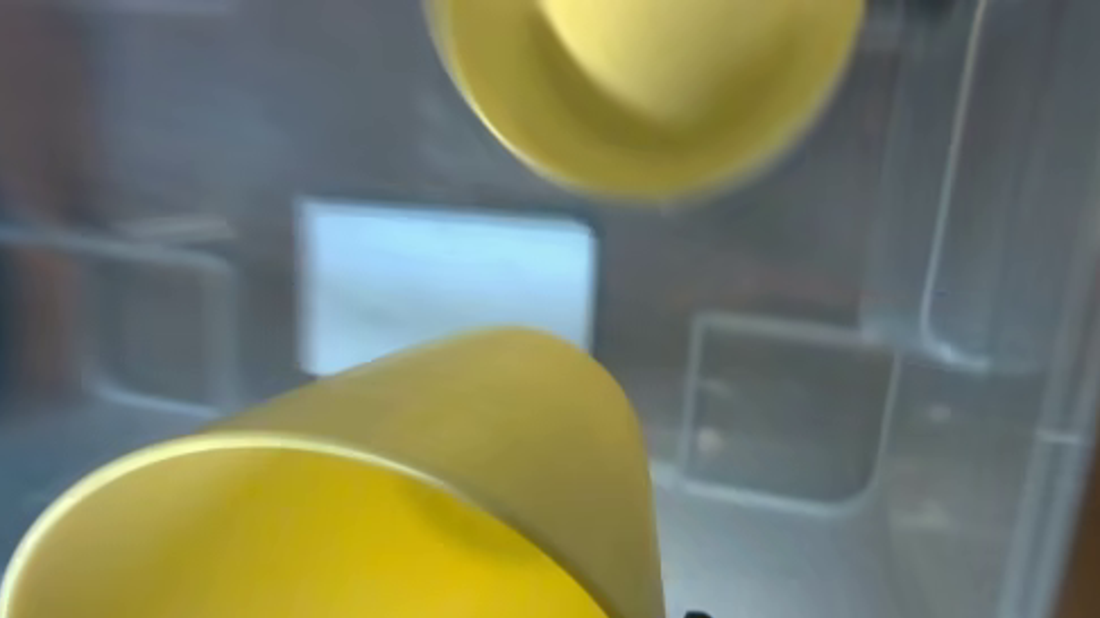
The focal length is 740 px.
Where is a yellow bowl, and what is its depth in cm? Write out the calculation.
Location: (648, 98)
Edge pixels: (469, 100), (827, 100)
Size in the image = 827 - 469 = 358 px
Real size: about 9.9 cm
Distance from the camera = focal length * real size / size in the image = 740 * 9.9 / 358 = 20.5 cm
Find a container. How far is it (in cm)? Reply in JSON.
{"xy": [849, 320], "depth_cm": 26.9}
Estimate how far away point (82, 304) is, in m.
0.332
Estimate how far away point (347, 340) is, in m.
0.310
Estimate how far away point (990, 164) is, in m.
0.250
